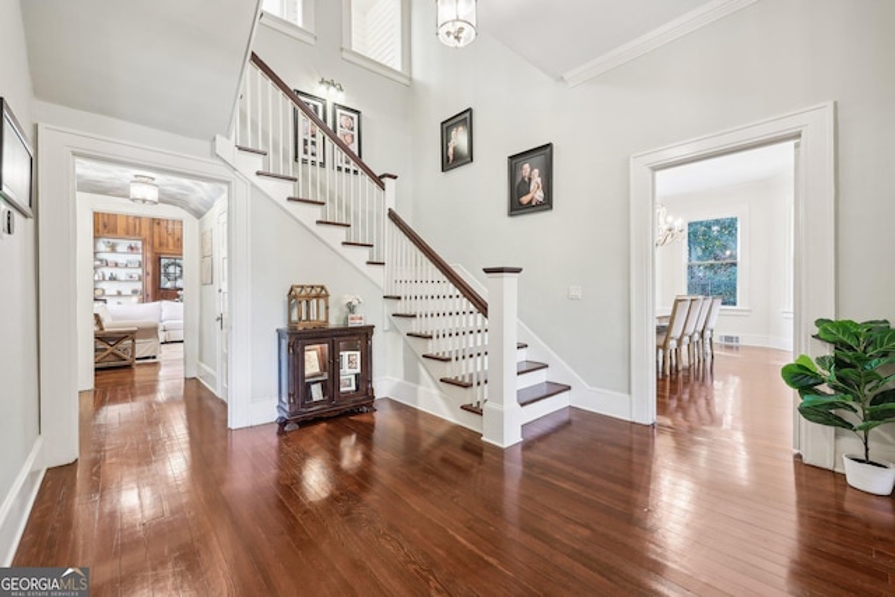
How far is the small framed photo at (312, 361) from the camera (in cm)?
341.4
